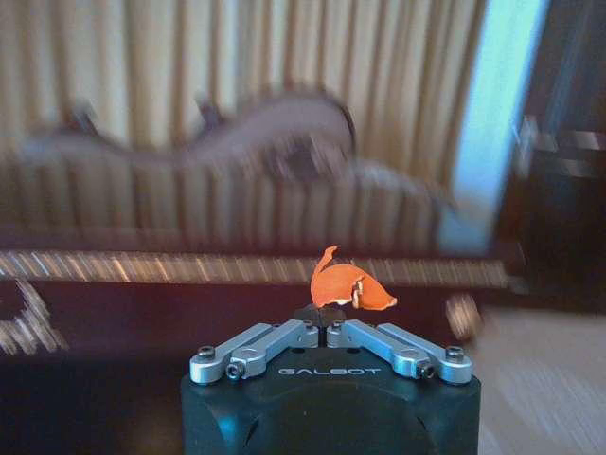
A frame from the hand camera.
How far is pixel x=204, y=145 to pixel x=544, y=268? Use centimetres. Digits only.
176.4
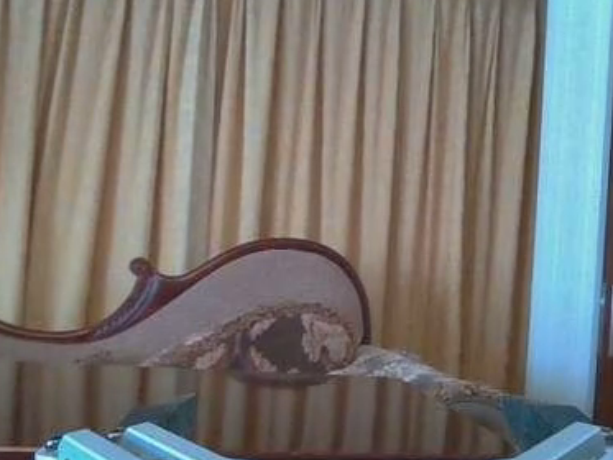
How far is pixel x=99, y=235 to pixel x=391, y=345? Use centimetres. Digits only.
135.2
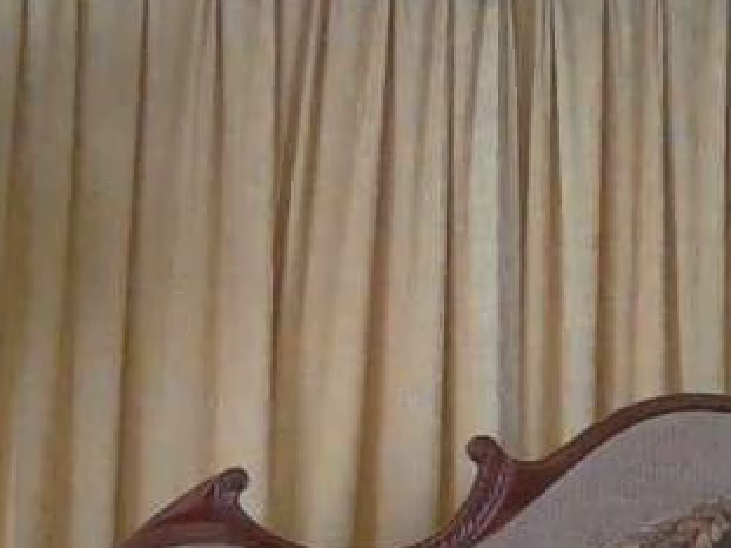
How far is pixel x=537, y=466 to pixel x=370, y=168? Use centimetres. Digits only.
99.8
